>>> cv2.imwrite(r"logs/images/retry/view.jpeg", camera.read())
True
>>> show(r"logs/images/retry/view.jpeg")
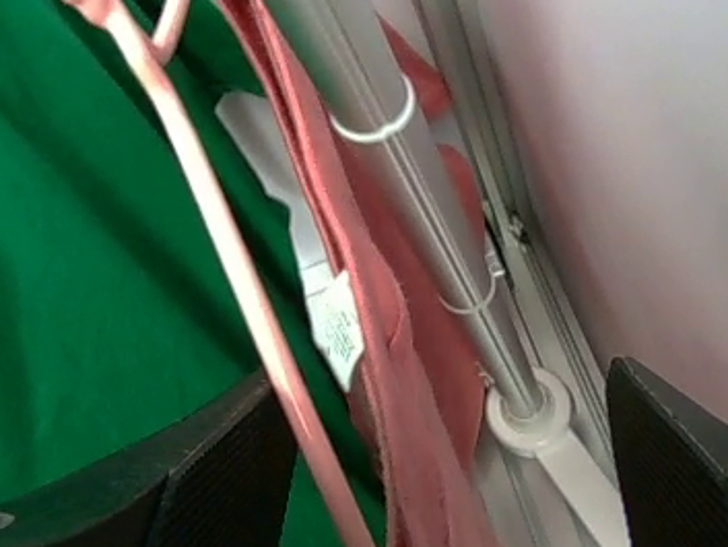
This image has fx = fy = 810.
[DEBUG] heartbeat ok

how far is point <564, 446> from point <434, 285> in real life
255 mm

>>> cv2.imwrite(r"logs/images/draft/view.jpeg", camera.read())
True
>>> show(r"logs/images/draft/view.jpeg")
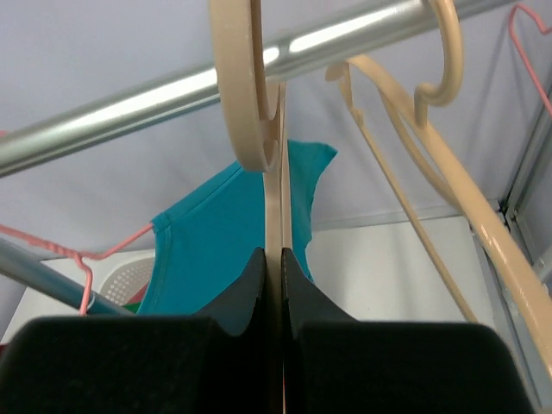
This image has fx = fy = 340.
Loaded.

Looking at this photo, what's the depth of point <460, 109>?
469 mm

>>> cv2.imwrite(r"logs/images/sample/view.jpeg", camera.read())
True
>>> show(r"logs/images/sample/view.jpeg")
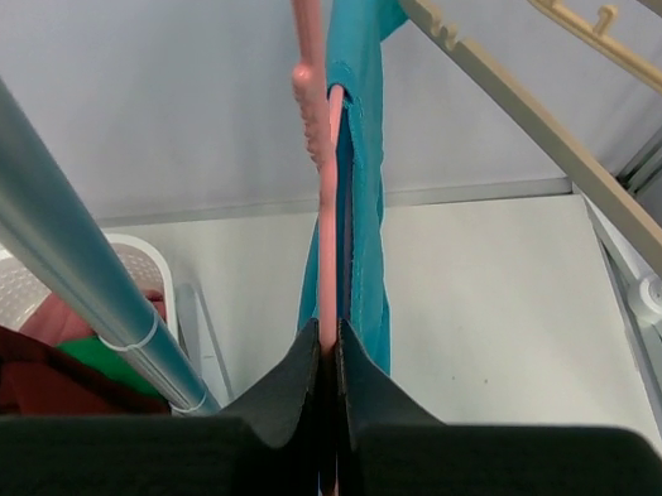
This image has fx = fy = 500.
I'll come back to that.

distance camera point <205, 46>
420 mm

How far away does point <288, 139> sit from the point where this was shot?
539 mm

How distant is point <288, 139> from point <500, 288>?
303 mm

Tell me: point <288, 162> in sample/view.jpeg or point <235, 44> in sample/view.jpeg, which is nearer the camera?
Point <235, 44> in sample/view.jpeg

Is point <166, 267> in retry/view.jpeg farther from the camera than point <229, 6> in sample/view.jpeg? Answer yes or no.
No

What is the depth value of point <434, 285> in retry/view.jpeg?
307 mm

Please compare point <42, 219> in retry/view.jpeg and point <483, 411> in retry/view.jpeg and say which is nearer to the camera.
Point <42, 219> in retry/view.jpeg

